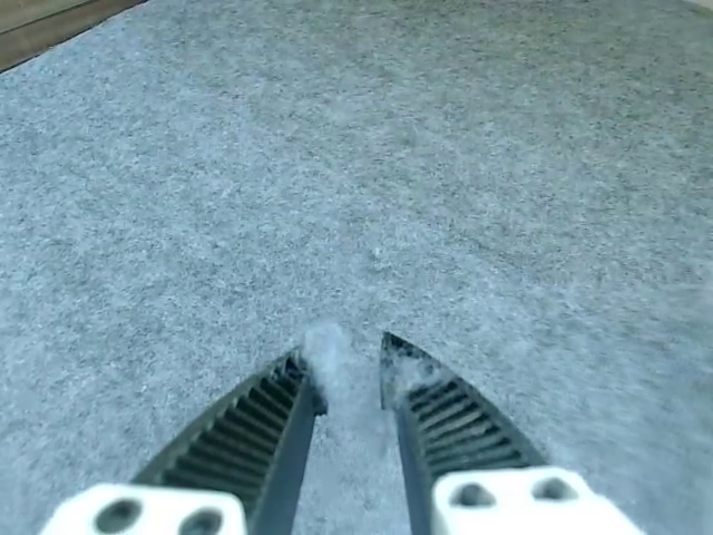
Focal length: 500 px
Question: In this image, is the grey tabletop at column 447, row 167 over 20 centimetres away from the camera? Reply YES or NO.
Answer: YES.

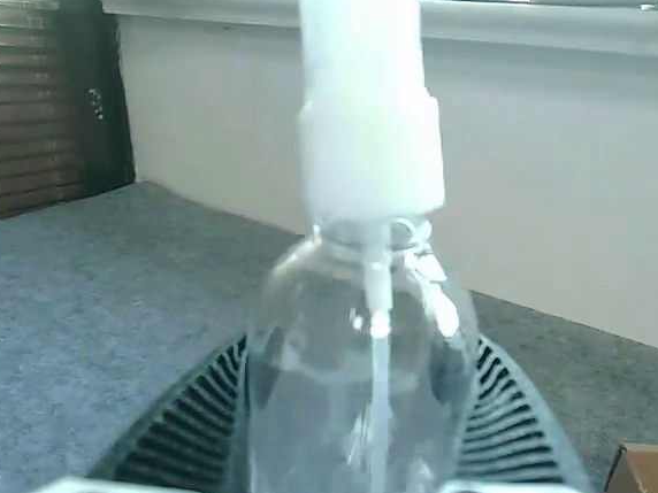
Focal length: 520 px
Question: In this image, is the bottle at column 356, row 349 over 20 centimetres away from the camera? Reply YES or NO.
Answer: NO.

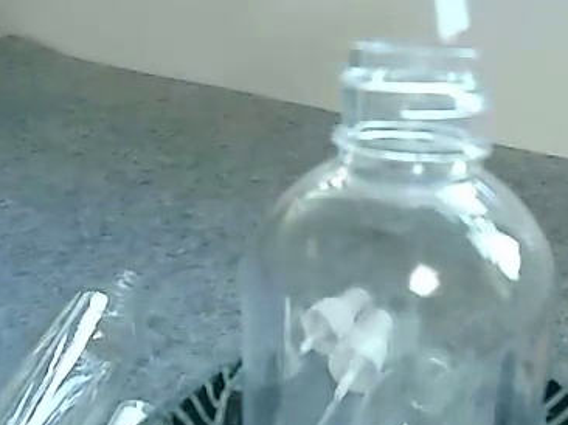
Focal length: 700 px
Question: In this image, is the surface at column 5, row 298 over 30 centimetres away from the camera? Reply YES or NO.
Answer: YES.

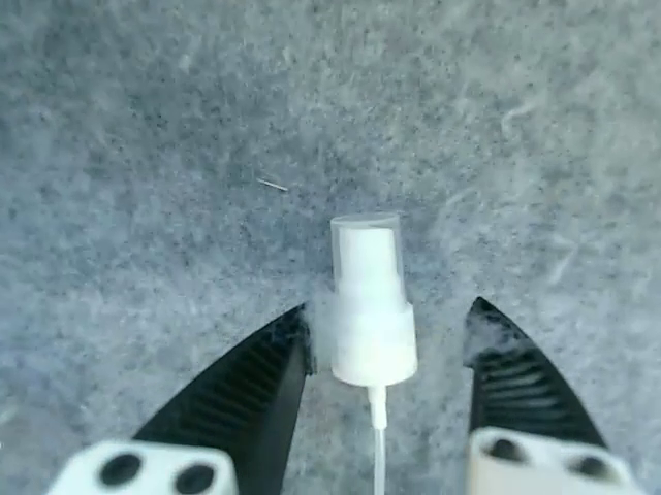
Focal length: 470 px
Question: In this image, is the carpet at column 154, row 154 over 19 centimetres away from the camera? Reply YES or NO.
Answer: NO.

